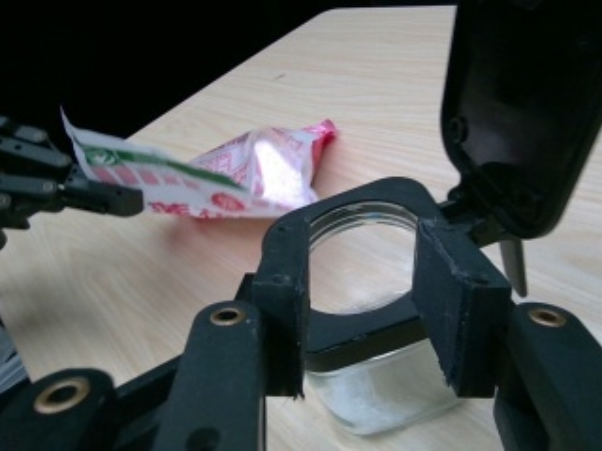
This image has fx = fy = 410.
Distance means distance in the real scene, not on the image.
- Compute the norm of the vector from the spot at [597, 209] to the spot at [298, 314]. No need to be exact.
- 24 cm.
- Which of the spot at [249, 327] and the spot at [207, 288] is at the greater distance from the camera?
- The spot at [207, 288].
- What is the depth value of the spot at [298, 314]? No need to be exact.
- 7 cm.
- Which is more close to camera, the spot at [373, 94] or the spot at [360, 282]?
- The spot at [360, 282].
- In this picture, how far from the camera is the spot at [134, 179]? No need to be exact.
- 25 cm.
